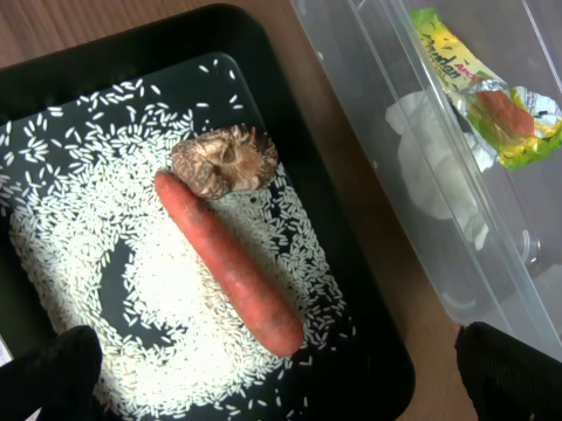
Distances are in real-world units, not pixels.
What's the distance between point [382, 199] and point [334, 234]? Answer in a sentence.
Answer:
The vector from point [382, 199] to point [334, 234] has a length of 0.057 m.
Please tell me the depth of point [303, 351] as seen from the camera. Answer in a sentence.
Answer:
Looking through the camera, point [303, 351] is about 0.260 m away.
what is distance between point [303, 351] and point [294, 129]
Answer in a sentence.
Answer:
Point [303, 351] and point [294, 129] sit about 0.149 m from each other.
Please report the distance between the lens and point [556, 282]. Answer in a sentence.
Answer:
The camera sees point [556, 282] at a depth of 0.293 m.
